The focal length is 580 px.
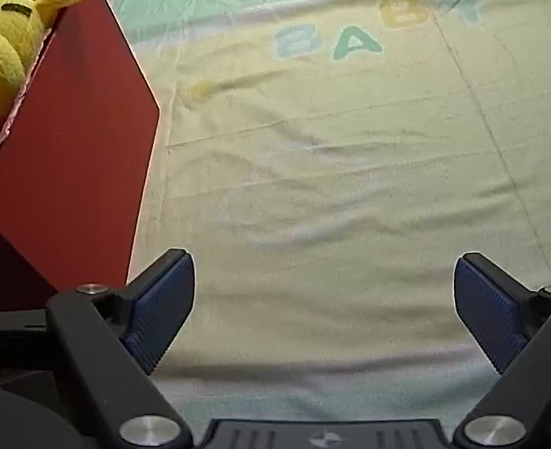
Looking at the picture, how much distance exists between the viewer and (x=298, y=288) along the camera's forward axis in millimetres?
309

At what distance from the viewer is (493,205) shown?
30.1 cm

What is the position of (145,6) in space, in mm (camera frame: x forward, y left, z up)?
(532, 129, 205)

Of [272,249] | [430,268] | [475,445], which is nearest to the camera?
[475,445]

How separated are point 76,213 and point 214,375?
0.109 meters

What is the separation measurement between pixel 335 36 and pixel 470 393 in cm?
28.2

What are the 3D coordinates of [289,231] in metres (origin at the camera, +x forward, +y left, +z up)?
(0.333, -0.008, -0.004)

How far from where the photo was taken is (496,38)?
373mm

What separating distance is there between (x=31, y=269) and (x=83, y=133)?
0.091m

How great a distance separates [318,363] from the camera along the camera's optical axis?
0.281 meters

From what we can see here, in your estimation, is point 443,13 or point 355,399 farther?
point 443,13

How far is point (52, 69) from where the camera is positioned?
0.935 ft

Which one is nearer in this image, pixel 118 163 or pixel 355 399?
pixel 355 399

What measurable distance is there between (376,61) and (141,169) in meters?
0.178

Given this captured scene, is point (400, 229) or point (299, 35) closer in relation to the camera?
point (400, 229)

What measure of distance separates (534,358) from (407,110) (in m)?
0.305

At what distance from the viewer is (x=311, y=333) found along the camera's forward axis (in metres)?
0.292

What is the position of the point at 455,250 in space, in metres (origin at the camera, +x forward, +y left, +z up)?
(0.294, -0.092, -0.015)

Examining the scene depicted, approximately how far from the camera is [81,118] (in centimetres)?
31.3

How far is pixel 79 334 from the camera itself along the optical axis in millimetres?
84

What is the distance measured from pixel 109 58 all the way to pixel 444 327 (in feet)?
0.831

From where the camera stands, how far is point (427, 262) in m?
0.295

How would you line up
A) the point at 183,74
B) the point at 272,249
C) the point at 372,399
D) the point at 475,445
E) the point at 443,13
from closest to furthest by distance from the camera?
the point at 475,445 < the point at 372,399 < the point at 272,249 < the point at 443,13 < the point at 183,74
